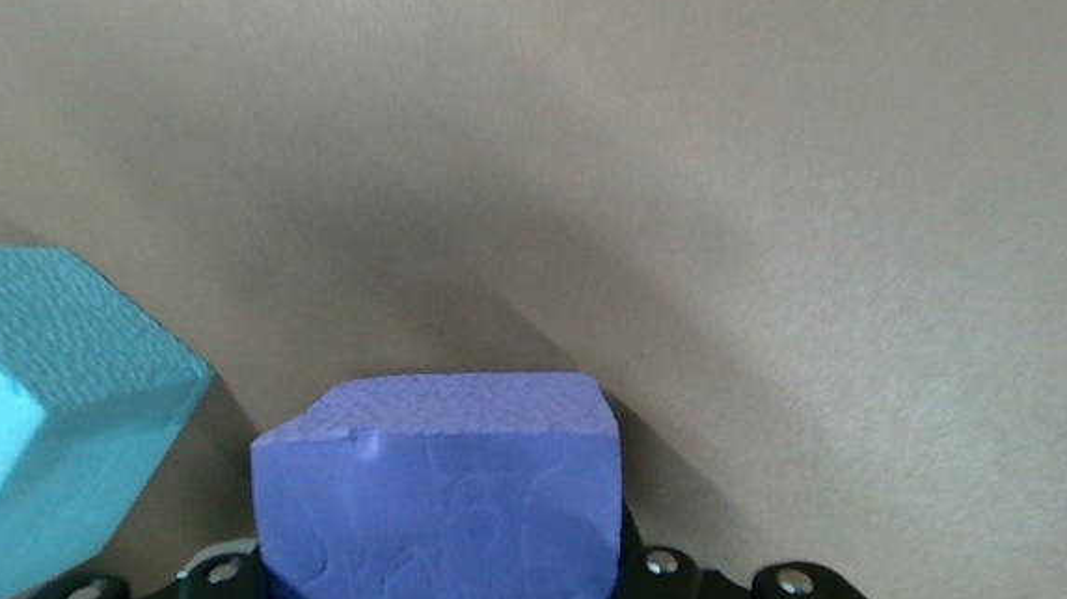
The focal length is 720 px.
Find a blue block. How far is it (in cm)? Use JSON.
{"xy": [53, 397], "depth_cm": 14.3}
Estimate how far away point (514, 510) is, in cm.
10.7
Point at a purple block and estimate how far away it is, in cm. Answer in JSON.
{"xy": [438, 514], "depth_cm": 10.7}
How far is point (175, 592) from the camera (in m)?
0.115
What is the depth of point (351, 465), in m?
0.108
